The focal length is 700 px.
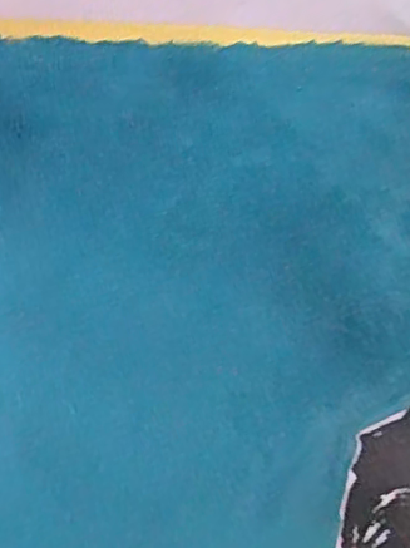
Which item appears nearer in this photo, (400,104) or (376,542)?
(376,542)

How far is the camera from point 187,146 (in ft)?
1.606

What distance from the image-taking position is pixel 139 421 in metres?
0.461

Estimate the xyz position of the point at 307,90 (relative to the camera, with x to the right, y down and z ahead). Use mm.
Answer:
(75, -132, 498)

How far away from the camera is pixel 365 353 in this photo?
0.468 m

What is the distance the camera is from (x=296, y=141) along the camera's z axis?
49.2cm

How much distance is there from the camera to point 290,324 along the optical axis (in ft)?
1.543

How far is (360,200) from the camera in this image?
483 millimetres

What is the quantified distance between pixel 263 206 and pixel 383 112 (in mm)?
112

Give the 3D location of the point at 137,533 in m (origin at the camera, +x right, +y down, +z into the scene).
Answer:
(-0.042, 0.156, 0.447)

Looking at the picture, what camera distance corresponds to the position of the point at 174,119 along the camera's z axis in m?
0.491

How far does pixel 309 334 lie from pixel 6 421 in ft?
0.657

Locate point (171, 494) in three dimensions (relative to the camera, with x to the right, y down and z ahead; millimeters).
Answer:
(-22, 135, 454)

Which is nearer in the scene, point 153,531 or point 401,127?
point 153,531

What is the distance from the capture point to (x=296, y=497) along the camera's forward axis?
17.81 inches

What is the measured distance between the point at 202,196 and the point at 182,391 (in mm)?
132

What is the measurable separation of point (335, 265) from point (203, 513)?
0.177 meters

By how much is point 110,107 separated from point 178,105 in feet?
0.161

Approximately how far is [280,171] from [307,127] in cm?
3.9

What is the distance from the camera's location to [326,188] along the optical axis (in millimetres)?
485

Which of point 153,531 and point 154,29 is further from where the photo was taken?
point 154,29
